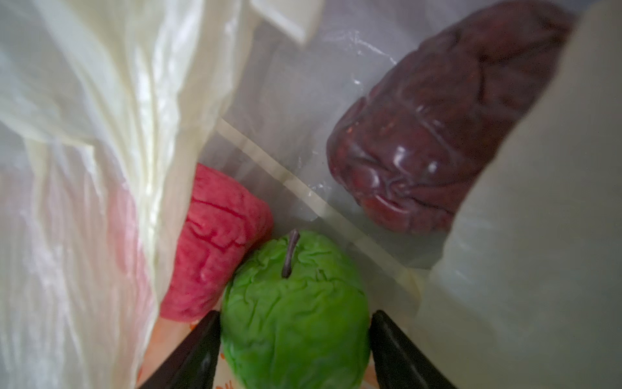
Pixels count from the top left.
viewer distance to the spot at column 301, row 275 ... 86 mm
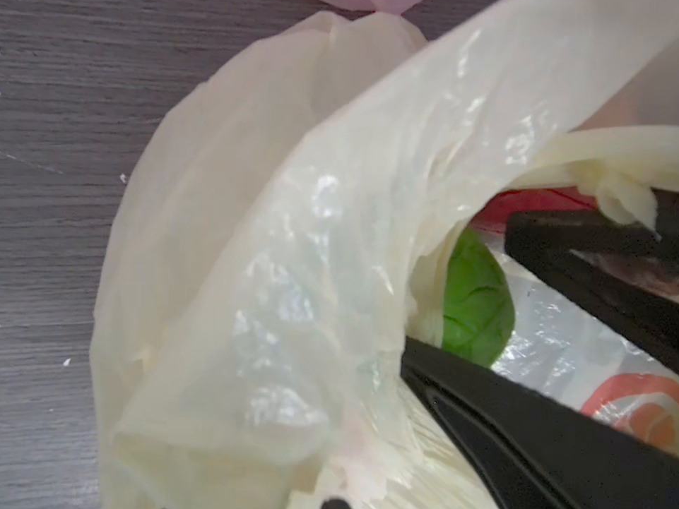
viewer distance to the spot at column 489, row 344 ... 150 mm
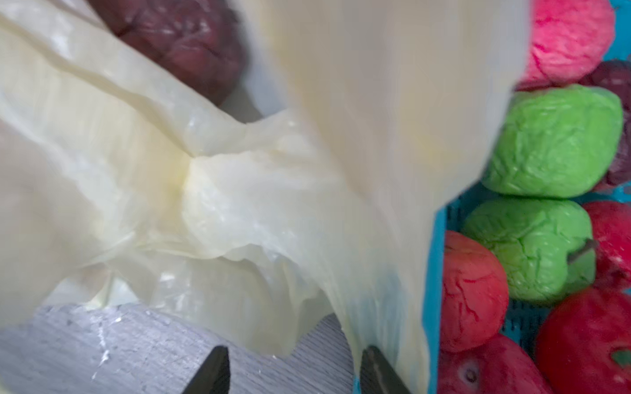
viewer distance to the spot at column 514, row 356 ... 173 mm
